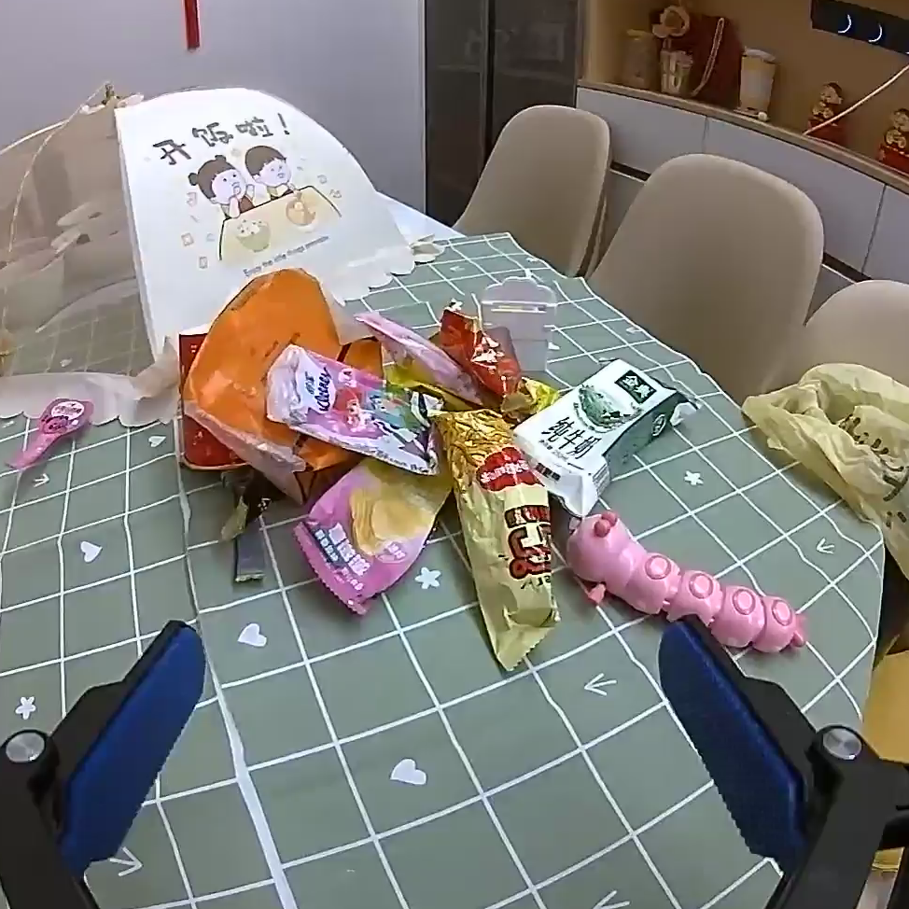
What distance is there between the packet at <499, 496> and the pale yellow plastic trash bag at <899, 459> in cm?

30.9 centimetres

will need to grip the packet at <499, 496>, how wide is it
[cm]

4.6 centimetres

depth of the packet at <499, 496>
[cm]

29.3 centimetres

